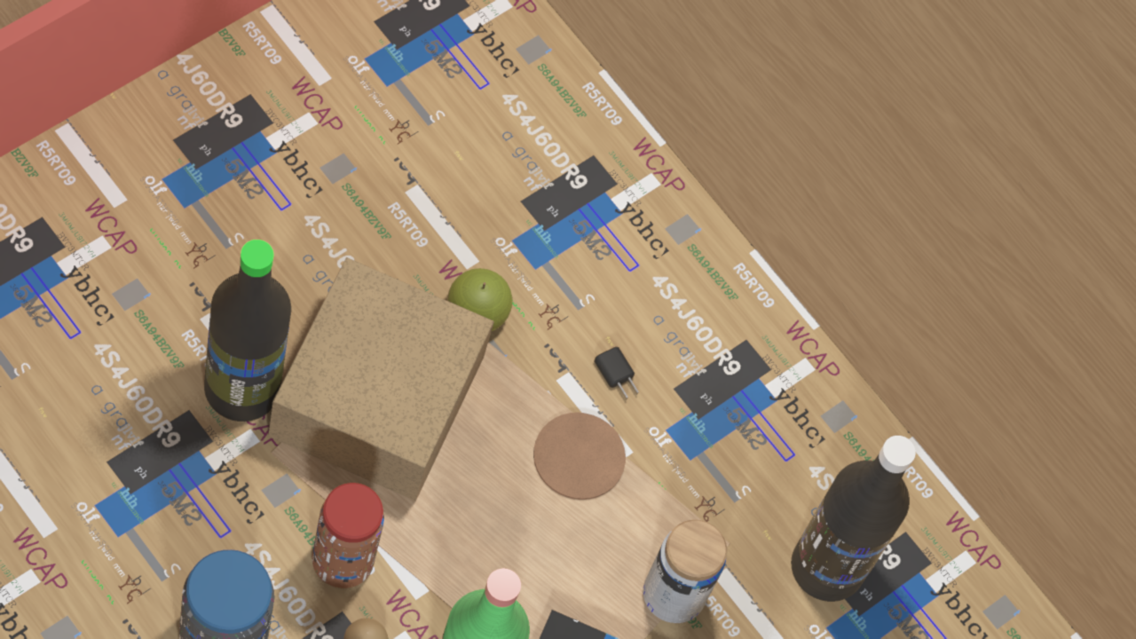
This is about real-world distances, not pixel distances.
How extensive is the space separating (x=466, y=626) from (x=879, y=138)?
5.700ft

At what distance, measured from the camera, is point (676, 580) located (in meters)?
2.93

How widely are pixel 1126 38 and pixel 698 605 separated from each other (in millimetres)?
1764

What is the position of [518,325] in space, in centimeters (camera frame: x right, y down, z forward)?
(-5.0, 0.6, 314.3)

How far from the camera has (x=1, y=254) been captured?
3095 millimetres

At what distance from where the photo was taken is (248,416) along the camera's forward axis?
304.6 centimetres

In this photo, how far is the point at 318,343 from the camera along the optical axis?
300.4cm

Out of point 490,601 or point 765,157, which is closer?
point 490,601

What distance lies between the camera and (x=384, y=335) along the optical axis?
9.900ft

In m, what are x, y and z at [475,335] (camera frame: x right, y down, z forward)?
(-0.091, 0.015, 3.032)

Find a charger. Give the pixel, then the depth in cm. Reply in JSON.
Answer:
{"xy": [615, 369], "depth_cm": 312.0}

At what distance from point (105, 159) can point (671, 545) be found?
726 millimetres

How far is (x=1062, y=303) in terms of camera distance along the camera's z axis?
4.26 meters

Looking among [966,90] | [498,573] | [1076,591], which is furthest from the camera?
[966,90]

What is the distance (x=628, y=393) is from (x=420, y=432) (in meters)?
0.26

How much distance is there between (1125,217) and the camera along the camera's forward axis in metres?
4.34

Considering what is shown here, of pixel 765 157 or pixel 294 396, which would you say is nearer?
pixel 294 396

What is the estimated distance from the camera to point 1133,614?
13.388ft

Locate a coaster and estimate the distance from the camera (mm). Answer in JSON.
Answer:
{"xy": [579, 455], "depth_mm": 3086}
